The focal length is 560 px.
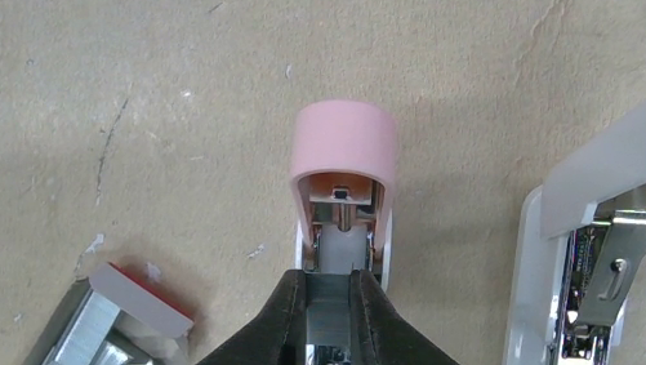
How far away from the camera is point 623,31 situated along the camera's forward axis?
0.168 metres

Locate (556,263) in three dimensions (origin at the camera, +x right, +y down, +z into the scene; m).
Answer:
(0.064, 0.022, 0.150)

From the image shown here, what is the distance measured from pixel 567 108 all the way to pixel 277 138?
90 millimetres

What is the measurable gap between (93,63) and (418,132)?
10.5 centimetres

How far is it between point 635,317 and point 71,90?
0.198 metres

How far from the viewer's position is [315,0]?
0.174m

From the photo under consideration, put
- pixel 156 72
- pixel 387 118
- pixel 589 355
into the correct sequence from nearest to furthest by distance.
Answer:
pixel 387 118 < pixel 589 355 < pixel 156 72

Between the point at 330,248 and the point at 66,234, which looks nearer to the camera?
the point at 330,248

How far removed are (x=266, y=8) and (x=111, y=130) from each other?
6.3 centimetres

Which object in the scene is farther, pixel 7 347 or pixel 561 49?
pixel 7 347

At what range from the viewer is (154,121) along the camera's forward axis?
0.598 feet

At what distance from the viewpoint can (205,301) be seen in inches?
7.46

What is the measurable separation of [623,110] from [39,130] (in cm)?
18.5

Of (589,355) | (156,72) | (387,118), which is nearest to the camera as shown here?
(387,118)

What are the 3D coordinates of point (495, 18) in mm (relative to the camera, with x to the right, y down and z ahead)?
(52, -49, 170)

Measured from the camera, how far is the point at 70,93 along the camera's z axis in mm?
183

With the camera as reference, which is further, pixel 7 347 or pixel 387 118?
pixel 7 347

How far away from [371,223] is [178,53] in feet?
0.270

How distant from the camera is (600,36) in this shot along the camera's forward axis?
16.8 cm

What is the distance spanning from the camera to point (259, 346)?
0.091m

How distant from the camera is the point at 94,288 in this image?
178 millimetres

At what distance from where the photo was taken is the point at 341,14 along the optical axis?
17.4cm

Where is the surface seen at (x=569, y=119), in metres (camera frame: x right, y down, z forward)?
(0.076, -0.019, 0.172)
